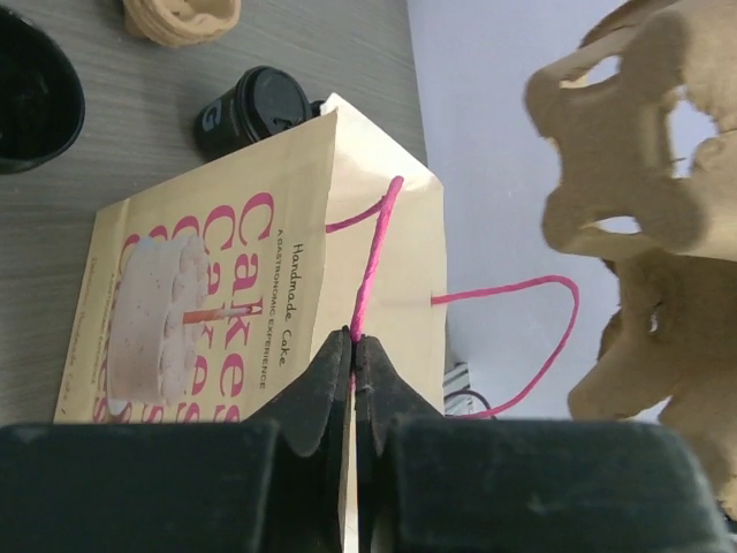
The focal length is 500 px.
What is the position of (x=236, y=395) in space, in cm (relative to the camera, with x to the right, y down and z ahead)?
(-6.6, 6.0, 24.8)

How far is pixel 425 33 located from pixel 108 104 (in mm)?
673

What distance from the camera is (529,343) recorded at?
0.878m

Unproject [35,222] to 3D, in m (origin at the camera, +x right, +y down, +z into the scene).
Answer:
(-0.255, -0.041, 0.373)

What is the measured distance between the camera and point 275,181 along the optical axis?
0.270m

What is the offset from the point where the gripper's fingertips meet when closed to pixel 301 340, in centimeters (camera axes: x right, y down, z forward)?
(-2.5, 1.0, 7.5)

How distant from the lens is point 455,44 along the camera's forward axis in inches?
35.51

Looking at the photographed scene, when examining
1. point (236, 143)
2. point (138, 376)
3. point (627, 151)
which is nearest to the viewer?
point (627, 151)

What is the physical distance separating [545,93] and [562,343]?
731 mm

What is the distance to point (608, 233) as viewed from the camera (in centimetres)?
16.6

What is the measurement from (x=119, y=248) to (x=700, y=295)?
35.9cm

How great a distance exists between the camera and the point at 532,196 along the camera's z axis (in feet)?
2.791

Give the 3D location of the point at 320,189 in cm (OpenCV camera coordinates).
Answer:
(-2.4, -4.3, 24.6)

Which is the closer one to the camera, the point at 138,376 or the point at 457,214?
the point at 138,376

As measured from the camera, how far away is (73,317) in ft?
1.272

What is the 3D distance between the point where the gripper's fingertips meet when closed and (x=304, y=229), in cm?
10.8

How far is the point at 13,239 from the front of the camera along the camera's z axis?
0.359 m

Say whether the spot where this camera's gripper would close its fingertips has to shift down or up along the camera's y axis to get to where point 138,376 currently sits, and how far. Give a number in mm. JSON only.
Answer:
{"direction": "down", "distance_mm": 45}

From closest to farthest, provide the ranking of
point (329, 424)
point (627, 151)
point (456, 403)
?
point (329, 424) < point (627, 151) < point (456, 403)

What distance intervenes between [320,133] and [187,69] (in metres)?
0.326

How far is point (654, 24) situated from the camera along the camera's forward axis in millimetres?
132

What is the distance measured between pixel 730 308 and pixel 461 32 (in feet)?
2.828

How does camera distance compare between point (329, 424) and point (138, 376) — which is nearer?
point (329, 424)

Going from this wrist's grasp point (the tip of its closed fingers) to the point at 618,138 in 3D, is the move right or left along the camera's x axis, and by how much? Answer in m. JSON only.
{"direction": "right", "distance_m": 0.079}

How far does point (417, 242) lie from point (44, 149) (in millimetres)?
238

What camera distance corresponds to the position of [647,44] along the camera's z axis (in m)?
0.134

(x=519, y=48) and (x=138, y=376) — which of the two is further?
(x=519, y=48)
